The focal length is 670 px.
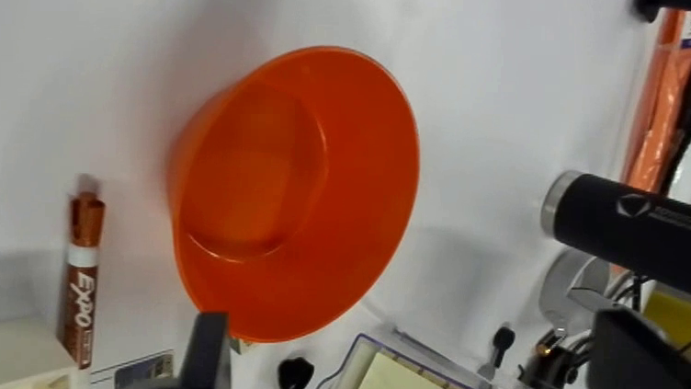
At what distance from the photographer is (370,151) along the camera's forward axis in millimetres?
438

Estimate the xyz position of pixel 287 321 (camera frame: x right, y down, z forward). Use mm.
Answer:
(-37, 80, 418)

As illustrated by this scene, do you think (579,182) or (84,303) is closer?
(84,303)

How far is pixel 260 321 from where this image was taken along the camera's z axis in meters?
0.407

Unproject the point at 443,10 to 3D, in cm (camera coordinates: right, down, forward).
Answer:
(6.9, -13.0, 50.1)

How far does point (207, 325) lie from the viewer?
0.471 feet

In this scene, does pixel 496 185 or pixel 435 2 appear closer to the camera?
pixel 435 2

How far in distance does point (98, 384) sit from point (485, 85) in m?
0.370

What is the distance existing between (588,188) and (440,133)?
0.202m

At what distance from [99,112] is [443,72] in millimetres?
267

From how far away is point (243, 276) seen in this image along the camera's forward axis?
440mm

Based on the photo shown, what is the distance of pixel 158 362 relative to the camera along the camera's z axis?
43.3cm

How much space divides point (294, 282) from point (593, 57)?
1.217ft

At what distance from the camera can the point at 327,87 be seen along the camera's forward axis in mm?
404

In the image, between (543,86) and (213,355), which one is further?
(543,86)

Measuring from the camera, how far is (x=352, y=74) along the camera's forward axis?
0.382 meters

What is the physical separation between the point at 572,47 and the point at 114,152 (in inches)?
16.61

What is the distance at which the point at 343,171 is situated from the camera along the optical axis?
0.459 m

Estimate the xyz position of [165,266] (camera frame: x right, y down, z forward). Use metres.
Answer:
(-0.113, 0.045, 0.414)

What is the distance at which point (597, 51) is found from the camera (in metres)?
0.646

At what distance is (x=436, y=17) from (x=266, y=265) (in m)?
0.215

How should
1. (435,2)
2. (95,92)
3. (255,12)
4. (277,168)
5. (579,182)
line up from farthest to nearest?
(579,182)
(435,2)
(277,168)
(255,12)
(95,92)

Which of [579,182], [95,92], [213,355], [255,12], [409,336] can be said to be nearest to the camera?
[213,355]
